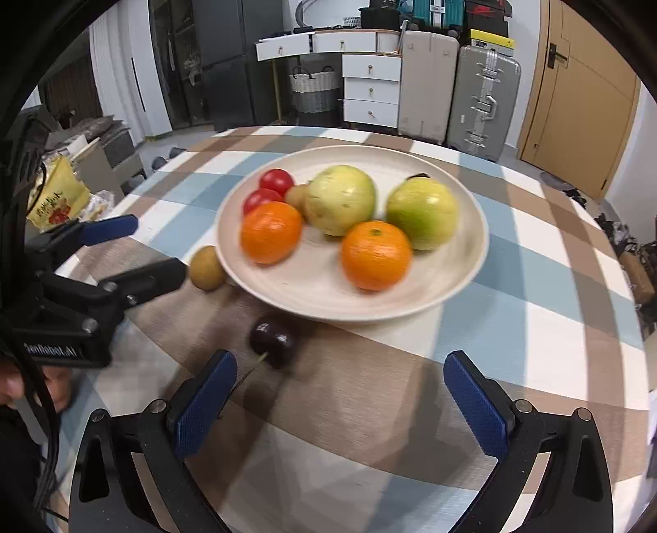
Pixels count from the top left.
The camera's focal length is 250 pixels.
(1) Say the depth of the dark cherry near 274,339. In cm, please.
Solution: 13.6
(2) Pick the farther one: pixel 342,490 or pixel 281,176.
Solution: pixel 281,176
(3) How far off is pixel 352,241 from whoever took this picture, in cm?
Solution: 15.4
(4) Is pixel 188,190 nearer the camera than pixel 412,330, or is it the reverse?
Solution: pixel 412,330
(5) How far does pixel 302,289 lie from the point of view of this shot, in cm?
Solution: 17.6
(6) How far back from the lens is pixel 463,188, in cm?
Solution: 20.6
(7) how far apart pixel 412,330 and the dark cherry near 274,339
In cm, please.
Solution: 8.7
